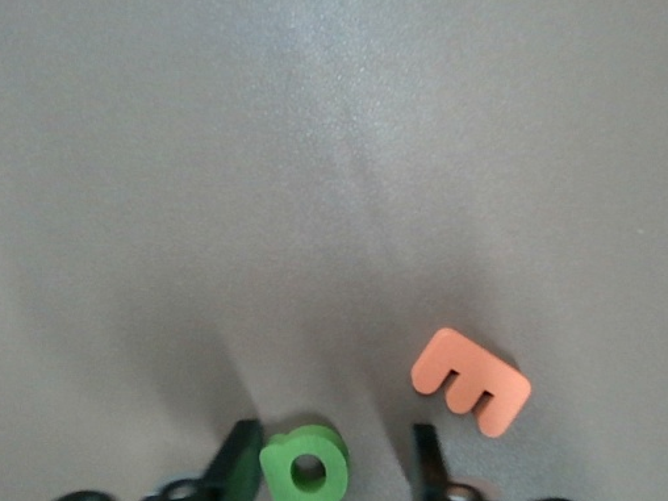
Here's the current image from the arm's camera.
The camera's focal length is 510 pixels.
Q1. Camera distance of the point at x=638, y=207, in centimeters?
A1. Around 14.4 centimeters.

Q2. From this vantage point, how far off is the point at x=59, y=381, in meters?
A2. Around 0.159 meters.

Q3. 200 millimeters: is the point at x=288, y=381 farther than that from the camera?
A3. Nope.

